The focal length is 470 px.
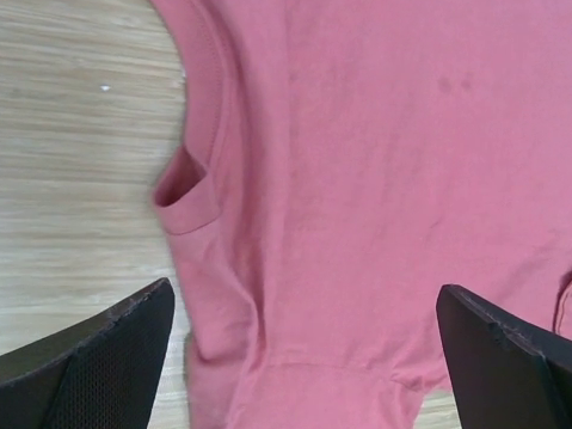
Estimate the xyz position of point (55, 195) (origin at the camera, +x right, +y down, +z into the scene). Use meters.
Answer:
(-0.135, -0.011, 0.285)

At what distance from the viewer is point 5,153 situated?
0.277 m

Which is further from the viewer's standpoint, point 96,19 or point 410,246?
point 410,246

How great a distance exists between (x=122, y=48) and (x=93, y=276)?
5.48 inches

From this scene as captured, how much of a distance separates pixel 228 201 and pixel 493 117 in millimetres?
231

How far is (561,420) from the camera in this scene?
7.3 centimetres

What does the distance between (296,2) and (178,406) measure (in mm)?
285

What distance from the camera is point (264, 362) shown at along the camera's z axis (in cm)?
32.2

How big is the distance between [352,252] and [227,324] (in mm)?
108

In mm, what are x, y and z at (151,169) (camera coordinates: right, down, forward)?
(-84, -28, 301)

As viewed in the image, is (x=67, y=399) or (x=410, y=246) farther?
(x=410, y=246)

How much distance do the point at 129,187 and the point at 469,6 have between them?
0.292 m

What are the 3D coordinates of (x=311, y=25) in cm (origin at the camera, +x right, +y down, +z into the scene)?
(1.8, -13.0, 32.8)

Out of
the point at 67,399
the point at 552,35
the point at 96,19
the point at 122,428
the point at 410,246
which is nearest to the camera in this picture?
the point at 67,399

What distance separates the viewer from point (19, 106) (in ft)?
0.910

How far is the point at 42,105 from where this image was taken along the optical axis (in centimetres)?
28.1

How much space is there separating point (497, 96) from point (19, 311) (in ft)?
1.241

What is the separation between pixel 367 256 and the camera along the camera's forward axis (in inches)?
13.84

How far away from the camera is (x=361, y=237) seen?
1.144ft

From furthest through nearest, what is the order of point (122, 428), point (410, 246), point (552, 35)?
point (552, 35), point (410, 246), point (122, 428)

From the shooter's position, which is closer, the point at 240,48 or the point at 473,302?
the point at 473,302

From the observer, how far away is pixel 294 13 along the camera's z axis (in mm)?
324

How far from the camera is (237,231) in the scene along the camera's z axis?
0.318m
